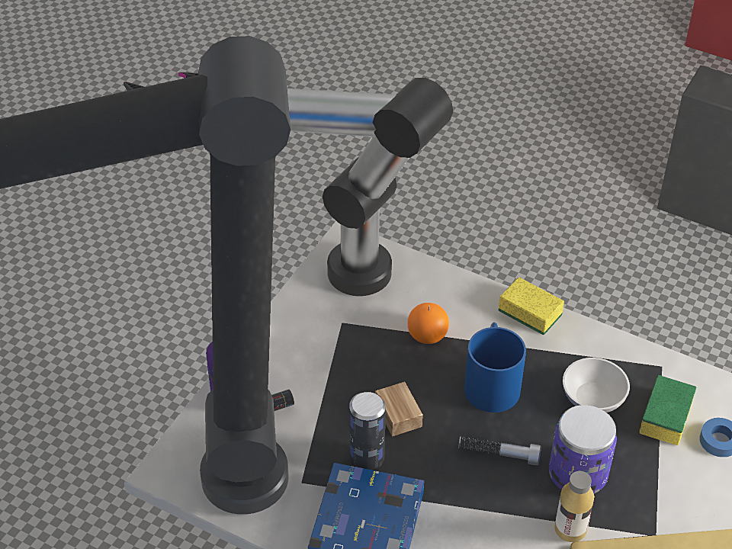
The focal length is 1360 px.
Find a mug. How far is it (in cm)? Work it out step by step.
Location: (490, 382)
Edges: (488, 411), (500, 327)
Size in the image = sqrt((500 - 488)**2 + (411 - 327)**2) = 85 px
True size ~ 13.3 cm
Depth = focal length * true size / size in the image = 1360 * 13.3 / 85 = 212.8 cm
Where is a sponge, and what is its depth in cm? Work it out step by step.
Location: (667, 409)
Edges: (648, 403), (687, 416)
Size in the image = sqrt((687 - 648)**2 + (416 - 403)**2) = 41 px
True size ~ 6.2 cm
Depth = focal length * true size / size in the image = 1360 * 6.2 / 41 = 205.7 cm
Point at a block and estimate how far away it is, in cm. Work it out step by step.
Location: (400, 409)
Edges: (392, 385), (408, 431)
Size in the image = sqrt((408 - 392)**2 + (431 - 385)**2) = 49 px
True size ~ 7.8 cm
Depth = focal length * true size / size in the image = 1360 * 7.8 / 49 = 216.5 cm
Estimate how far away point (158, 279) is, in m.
3.210
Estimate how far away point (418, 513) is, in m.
2.012
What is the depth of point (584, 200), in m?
3.405
